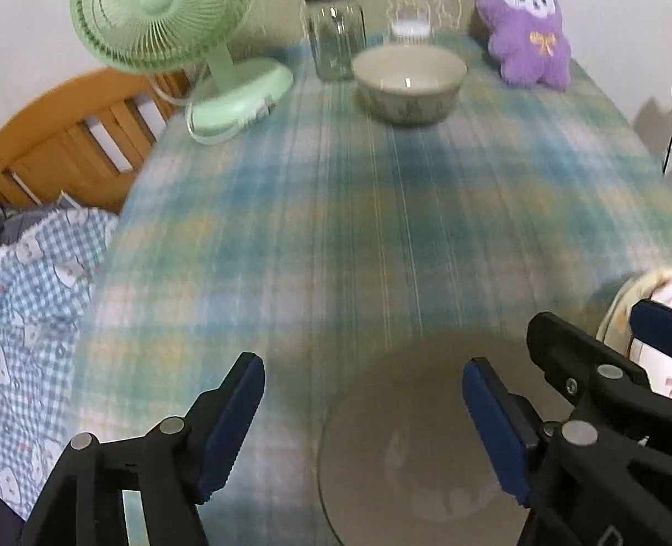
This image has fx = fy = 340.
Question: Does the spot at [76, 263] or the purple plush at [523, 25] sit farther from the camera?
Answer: The spot at [76, 263], it's more distant.

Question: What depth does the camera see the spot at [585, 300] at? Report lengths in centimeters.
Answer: It's 22.5 centimeters away.

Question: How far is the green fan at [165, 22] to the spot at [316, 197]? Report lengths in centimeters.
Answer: Roughly 25.1 centimeters in a straight line.

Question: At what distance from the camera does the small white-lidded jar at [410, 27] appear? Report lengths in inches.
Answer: Depth: 14.0 inches.

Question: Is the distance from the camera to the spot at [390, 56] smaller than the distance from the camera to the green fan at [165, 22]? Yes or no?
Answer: No.

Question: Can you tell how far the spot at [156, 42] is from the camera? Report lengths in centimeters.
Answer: Maybe 25.9 centimeters.

